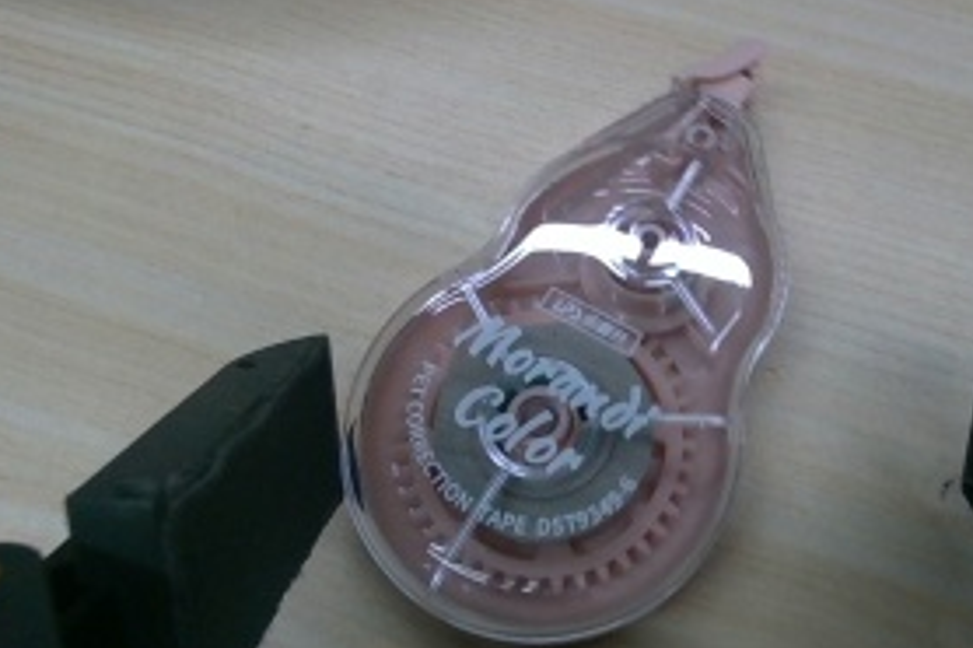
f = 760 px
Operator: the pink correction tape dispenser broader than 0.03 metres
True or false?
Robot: True
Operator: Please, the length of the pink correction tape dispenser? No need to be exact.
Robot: 0.07 metres
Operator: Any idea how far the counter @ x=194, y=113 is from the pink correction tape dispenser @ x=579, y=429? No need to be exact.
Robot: 0.10 metres
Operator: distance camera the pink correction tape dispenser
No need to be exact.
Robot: 0.09 metres
